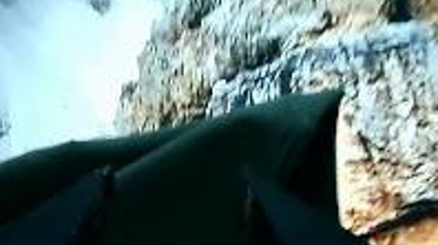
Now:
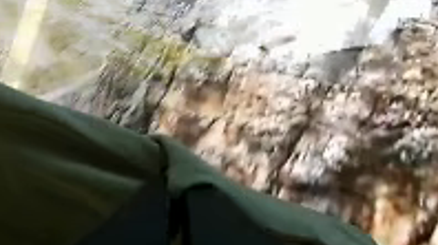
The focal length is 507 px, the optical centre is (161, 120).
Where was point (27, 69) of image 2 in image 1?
out of view
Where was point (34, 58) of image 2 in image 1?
out of view
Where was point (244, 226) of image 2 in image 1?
on the gripper
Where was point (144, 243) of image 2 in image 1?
on the gripper
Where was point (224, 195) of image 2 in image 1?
on the gripper
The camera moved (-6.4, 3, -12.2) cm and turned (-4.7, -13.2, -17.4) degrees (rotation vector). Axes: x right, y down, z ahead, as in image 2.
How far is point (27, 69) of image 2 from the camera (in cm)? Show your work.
In image 1: out of view, so can't triangulate
Estimated depth ≈ 62.8 cm
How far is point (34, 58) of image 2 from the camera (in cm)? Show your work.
In image 1: out of view, so can't triangulate
Estimated depth ≈ 62.7 cm
